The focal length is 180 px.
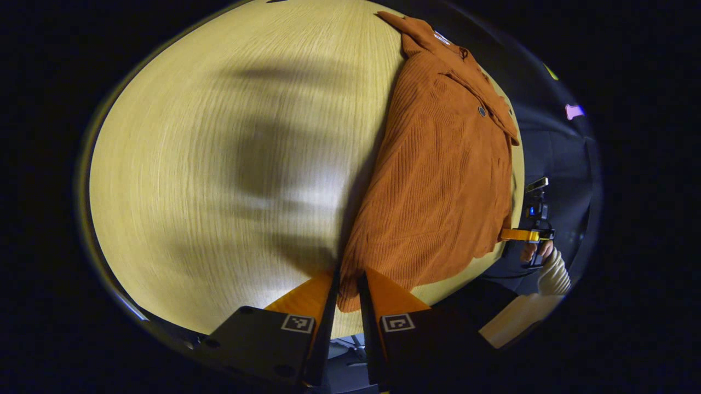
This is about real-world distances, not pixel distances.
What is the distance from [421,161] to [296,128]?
11.3 cm

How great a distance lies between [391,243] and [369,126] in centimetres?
11.8

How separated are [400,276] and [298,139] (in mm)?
179

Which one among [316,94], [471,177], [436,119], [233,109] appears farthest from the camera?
[471,177]

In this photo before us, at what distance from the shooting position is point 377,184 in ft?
0.420

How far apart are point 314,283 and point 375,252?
0.059m

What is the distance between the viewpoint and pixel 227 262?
11.0 cm

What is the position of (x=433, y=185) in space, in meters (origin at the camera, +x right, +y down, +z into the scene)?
(0.084, -0.018, 0.160)

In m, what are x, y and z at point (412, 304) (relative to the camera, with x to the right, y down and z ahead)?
(0.035, 0.066, 0.078)

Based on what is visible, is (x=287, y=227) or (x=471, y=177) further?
(x=471, y=177)

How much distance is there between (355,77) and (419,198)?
0.147 m

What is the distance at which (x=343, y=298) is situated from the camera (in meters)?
0.131

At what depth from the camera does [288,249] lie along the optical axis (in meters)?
0.130

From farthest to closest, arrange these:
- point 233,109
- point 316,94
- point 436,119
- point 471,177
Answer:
point 471,177, point 436,119, point 316,94, point 233,109

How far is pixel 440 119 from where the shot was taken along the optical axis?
151mm

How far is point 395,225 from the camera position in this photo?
145 millimetres

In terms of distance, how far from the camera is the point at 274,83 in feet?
0.334

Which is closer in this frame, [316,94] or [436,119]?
[316,94]

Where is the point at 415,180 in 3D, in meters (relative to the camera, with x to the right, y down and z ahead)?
(0.059, -0.021, 0.148)

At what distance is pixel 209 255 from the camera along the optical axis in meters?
0.102

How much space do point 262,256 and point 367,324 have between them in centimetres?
9.9

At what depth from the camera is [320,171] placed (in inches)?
5.13
